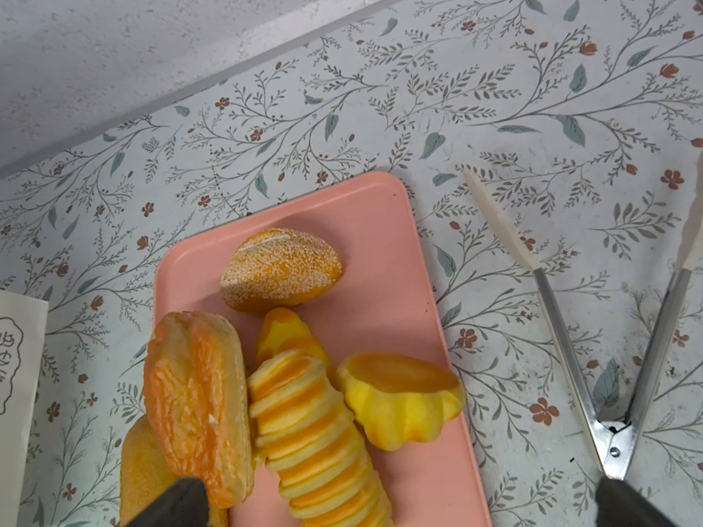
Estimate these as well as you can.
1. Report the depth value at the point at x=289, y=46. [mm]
530
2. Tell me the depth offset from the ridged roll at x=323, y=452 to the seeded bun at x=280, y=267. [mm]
86
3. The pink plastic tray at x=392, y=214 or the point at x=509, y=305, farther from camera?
pink plastic tray at x=392, y=214
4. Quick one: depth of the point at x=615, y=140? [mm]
332
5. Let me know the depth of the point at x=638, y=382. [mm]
251
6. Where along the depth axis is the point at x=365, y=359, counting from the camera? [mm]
304
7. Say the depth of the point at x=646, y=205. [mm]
304
